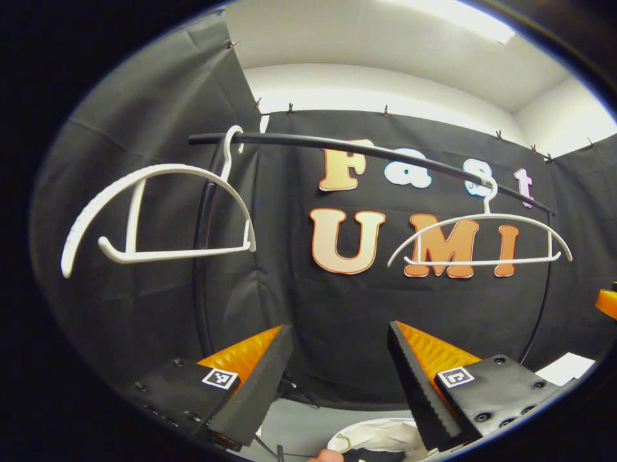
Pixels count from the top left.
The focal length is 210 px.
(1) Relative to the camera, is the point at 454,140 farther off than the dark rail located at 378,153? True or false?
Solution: true
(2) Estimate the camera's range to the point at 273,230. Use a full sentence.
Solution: The depth of the point at 273,230 is 103.7 cm.
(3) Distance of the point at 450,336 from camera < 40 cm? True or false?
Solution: false
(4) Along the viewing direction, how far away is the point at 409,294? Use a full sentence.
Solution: The point at 409,294 sits 82.4 cm from the camera.
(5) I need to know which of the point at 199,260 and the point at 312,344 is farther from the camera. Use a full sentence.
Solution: Looking at the point at 199,260 and the point at 312,344, the one further back is the point at 312,344.
